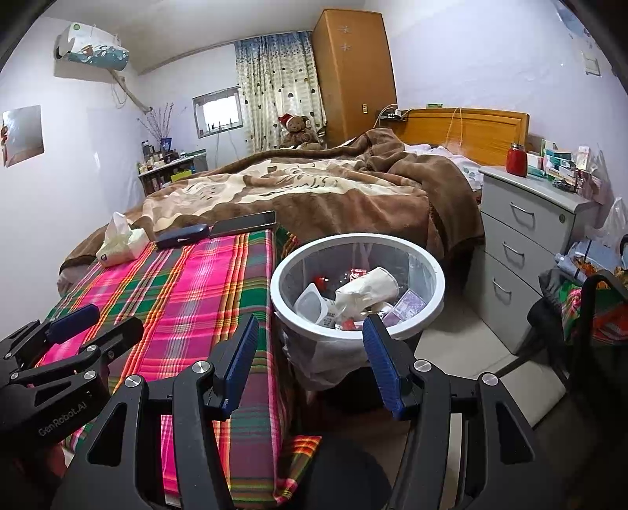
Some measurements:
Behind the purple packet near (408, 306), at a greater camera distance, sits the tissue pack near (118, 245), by 6.7 inches.
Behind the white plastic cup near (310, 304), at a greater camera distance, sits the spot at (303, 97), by 75.5 inches.
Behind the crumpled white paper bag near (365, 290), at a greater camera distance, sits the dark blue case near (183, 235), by 7.3 inches.
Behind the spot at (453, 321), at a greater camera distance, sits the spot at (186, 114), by 53.9 inches.
